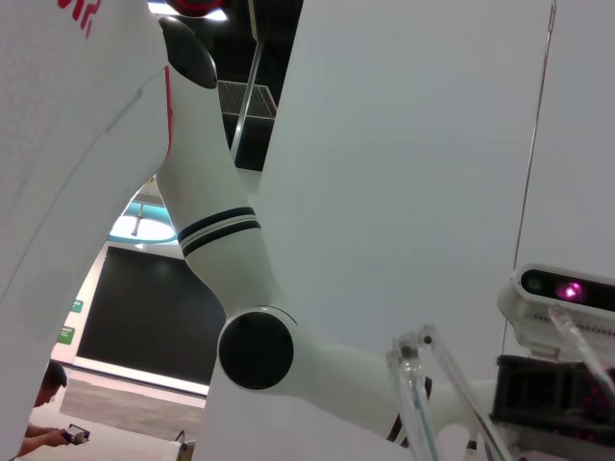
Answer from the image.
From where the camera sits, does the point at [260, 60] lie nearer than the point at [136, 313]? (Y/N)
Y.
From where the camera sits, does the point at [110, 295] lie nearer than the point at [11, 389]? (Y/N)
N.
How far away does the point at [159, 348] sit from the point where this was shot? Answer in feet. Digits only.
16.1
